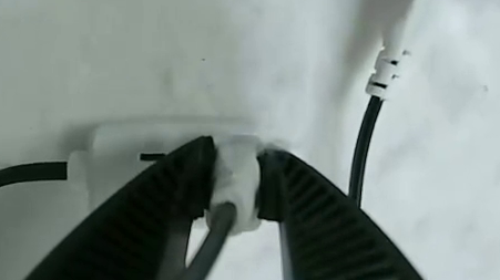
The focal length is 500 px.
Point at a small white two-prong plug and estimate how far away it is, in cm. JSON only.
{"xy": [235, 180], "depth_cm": 12.3}
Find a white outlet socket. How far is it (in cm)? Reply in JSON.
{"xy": [135, 148], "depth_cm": 15.3}
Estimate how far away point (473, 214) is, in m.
0.159
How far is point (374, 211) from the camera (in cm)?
15.8
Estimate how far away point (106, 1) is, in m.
0.152
